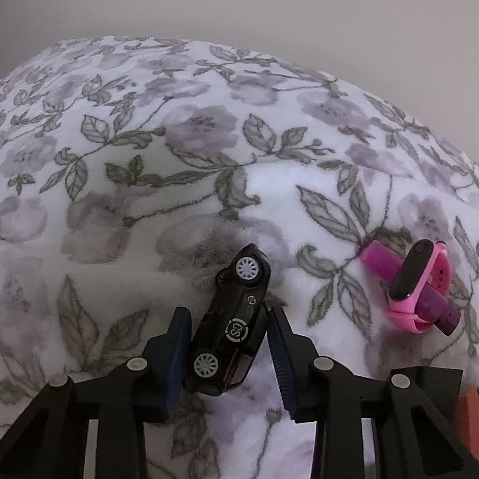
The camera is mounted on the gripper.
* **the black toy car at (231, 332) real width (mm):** 28
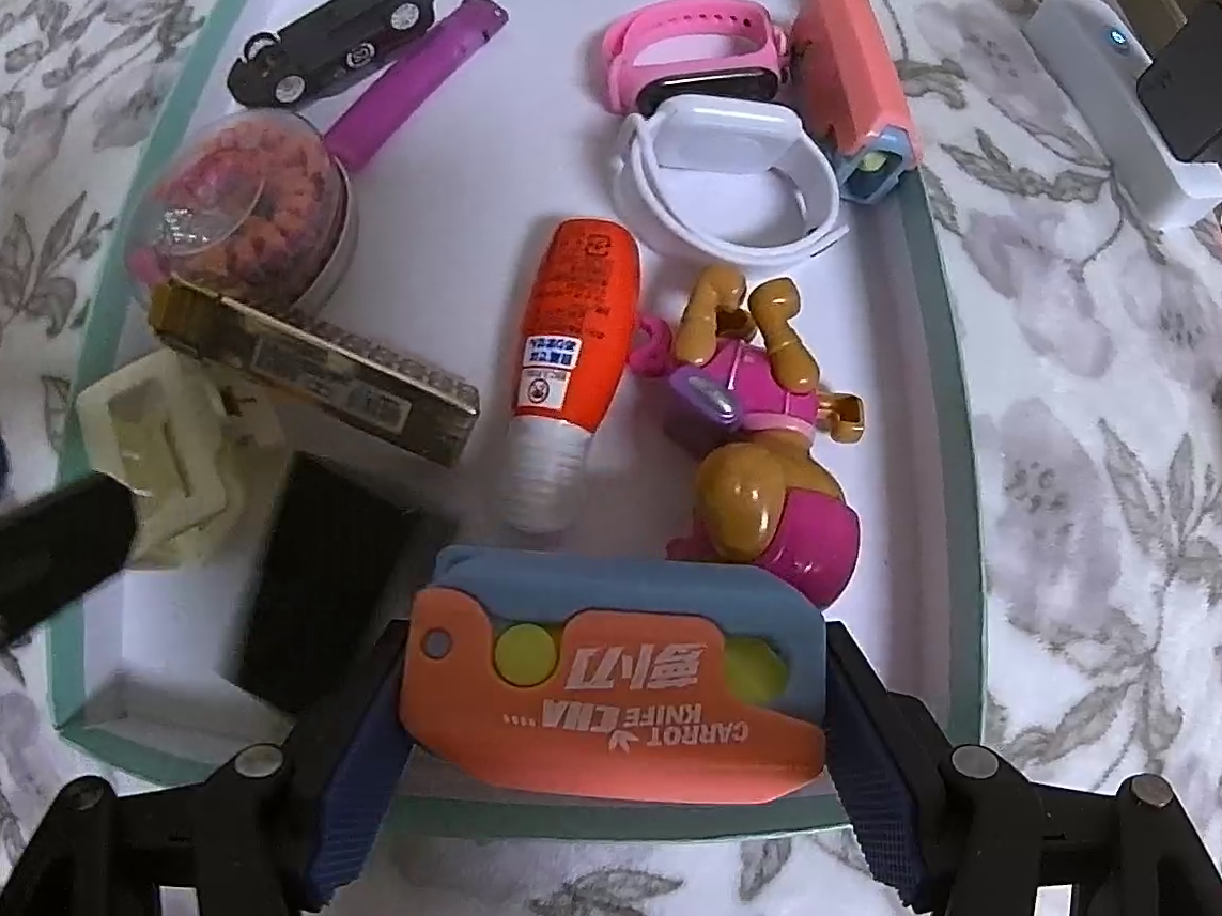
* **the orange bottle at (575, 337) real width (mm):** 23
